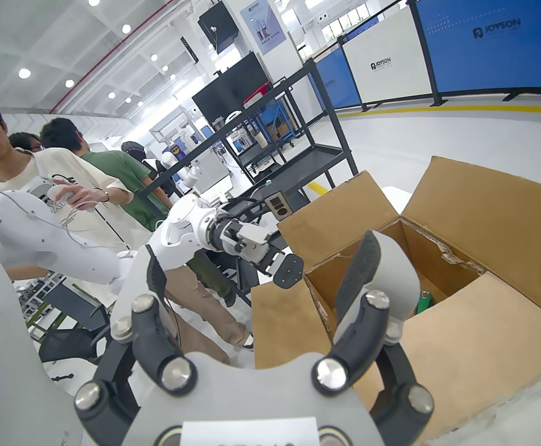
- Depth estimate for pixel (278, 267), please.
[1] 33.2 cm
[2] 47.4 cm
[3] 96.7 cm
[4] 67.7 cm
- [1]
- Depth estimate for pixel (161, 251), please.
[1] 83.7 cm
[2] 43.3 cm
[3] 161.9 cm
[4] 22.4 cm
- [2]
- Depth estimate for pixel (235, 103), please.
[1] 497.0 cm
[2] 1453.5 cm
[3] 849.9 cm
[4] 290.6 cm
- [4]
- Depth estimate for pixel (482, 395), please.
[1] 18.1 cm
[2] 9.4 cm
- [1]
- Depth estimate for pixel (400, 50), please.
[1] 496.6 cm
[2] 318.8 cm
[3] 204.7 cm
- [3]
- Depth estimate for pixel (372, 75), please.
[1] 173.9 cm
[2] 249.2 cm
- [2]
